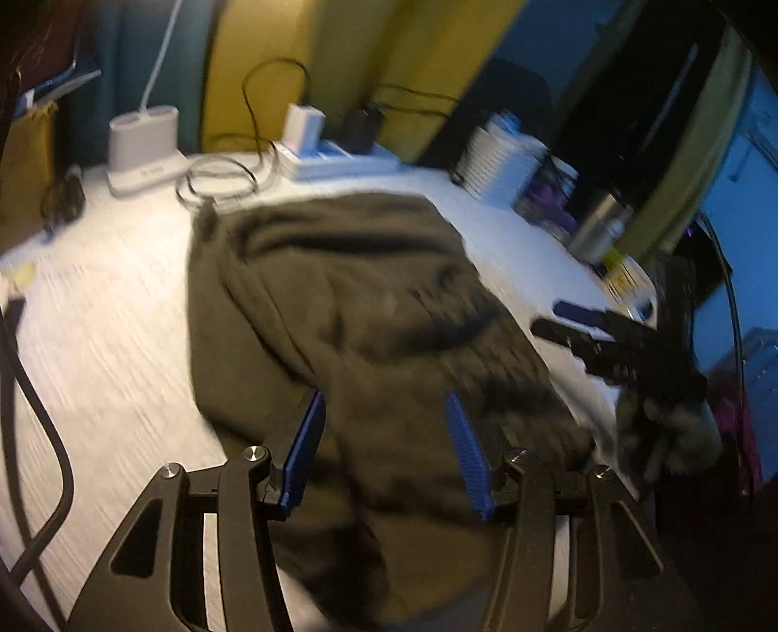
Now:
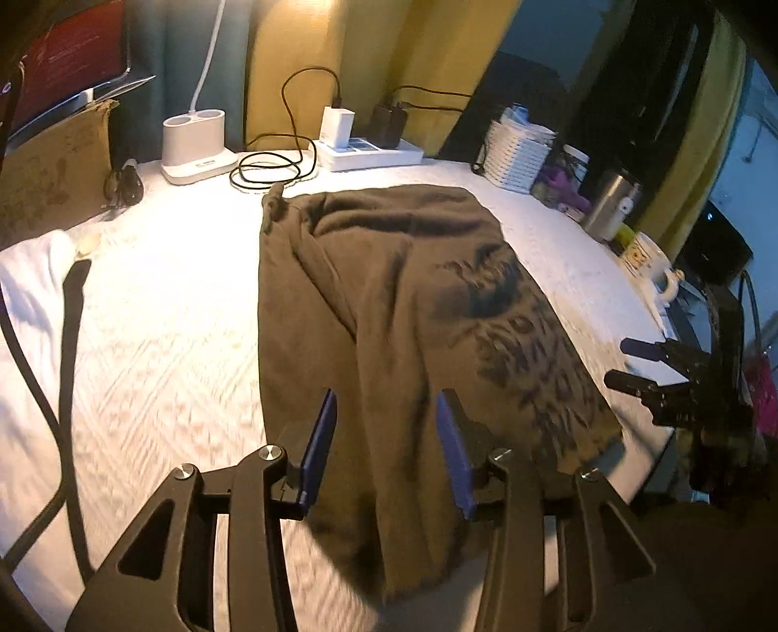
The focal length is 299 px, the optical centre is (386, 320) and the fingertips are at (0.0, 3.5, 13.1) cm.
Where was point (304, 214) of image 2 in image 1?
[233, 231]
